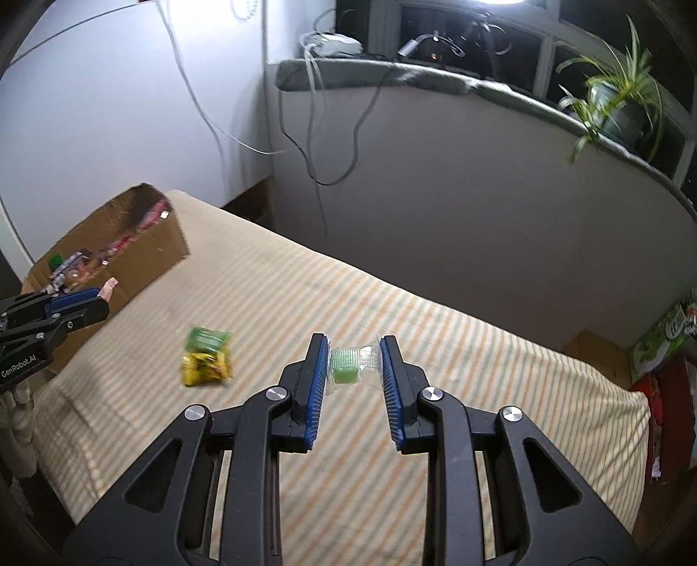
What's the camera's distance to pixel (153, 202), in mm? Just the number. 311
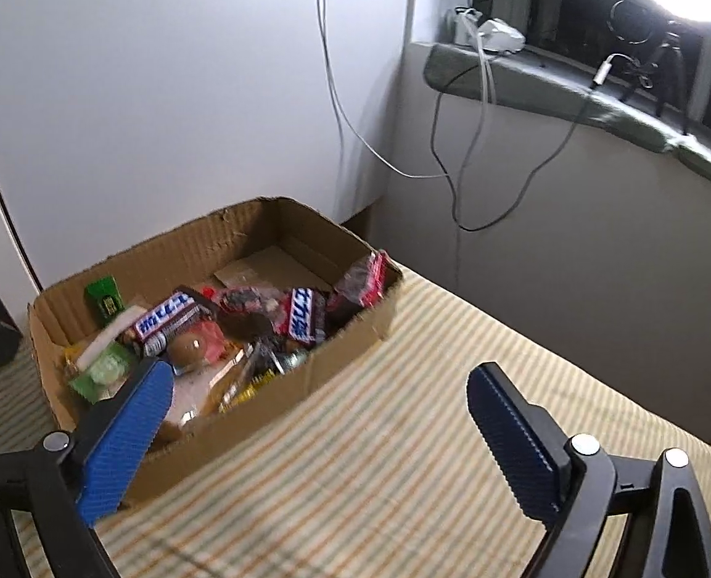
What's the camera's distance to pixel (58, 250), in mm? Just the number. 269
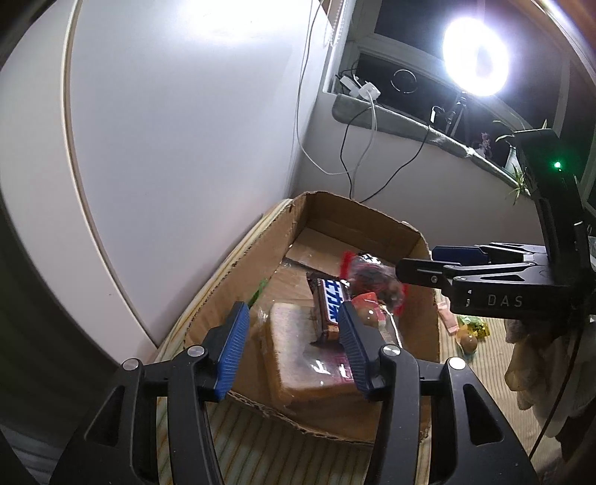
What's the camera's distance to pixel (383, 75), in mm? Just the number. 1202
